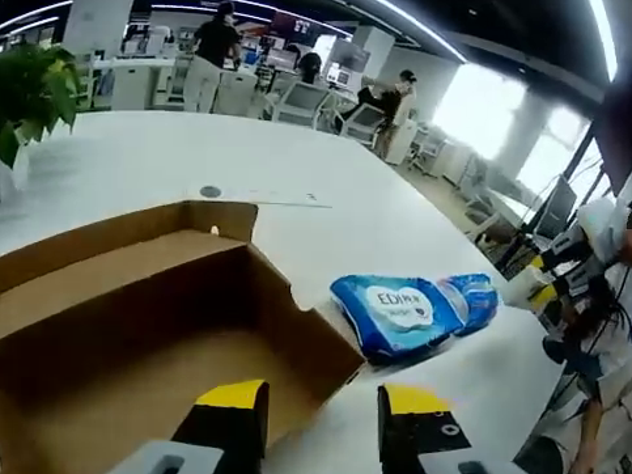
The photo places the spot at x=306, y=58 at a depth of 201.1 cm.
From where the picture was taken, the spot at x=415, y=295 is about 37.0 cm away.
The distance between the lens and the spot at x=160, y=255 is 23.3 cm.
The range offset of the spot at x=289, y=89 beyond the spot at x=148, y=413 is 202.5 cm.
